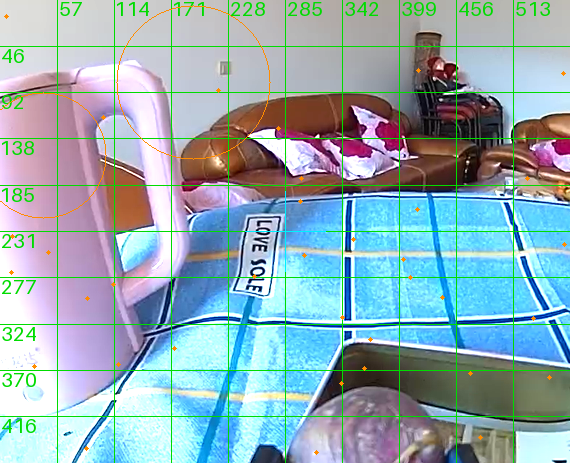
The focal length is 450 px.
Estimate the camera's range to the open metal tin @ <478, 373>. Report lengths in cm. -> That's 20.2 cm.
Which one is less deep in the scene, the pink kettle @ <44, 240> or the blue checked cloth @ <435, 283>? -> That would be the pink kettle.
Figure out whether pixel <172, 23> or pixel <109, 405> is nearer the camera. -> Should be pixel <109, 405>.
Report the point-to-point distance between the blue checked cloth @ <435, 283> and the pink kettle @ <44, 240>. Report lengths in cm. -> Best guess: 29.1 cm.
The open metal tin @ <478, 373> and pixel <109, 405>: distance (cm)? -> Roughly 22.7 cm in a straight line.
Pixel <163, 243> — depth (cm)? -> 30.7 cm.
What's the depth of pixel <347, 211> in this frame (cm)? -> 41.5 cm from the camera.
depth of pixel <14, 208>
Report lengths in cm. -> Pixel <14, 208> sits about 23.9 cm away.
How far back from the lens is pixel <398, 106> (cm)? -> 406.7 cm, roughly.
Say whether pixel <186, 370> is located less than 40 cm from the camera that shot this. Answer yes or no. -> yes
